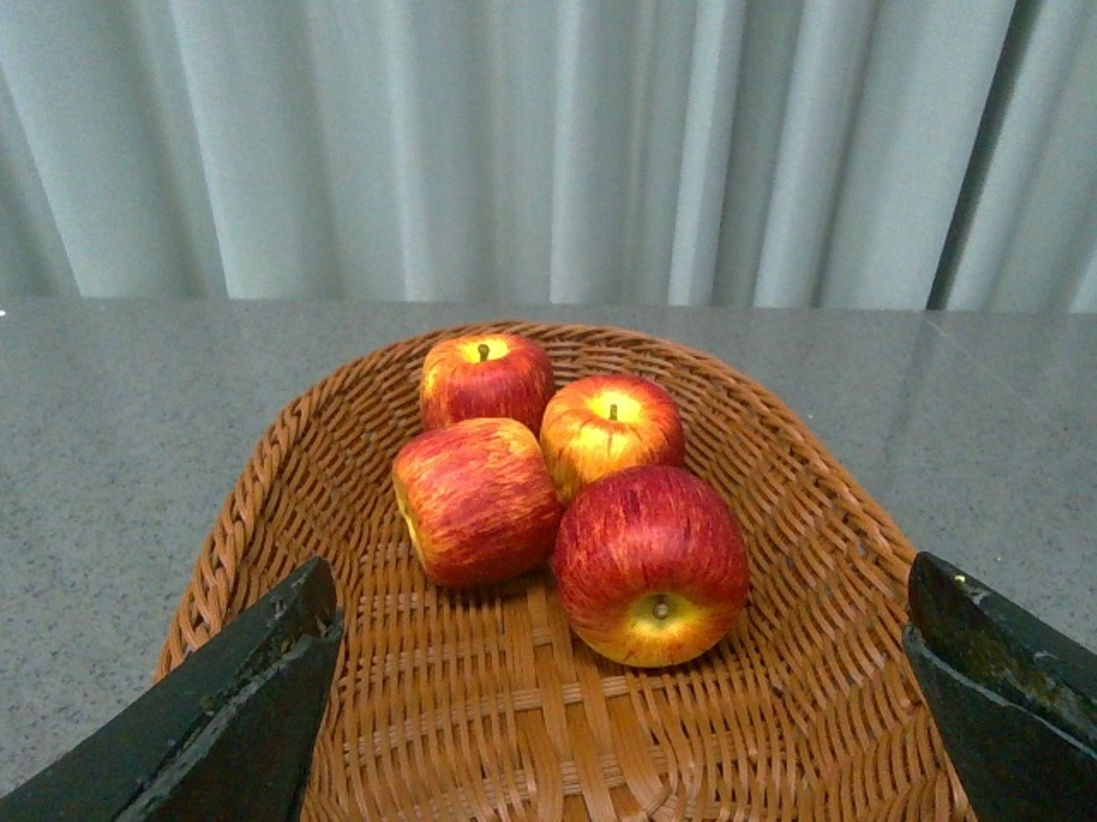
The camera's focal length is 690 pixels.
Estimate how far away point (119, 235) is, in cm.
61.2
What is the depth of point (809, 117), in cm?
55.6
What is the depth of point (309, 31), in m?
0.56
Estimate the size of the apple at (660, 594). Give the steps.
Physical size ≈ 7.0 cm
Edges: (620, 473), (683, 661)
Apparent size = √((683 − 620)² + (661 − 473)²) = 198 px
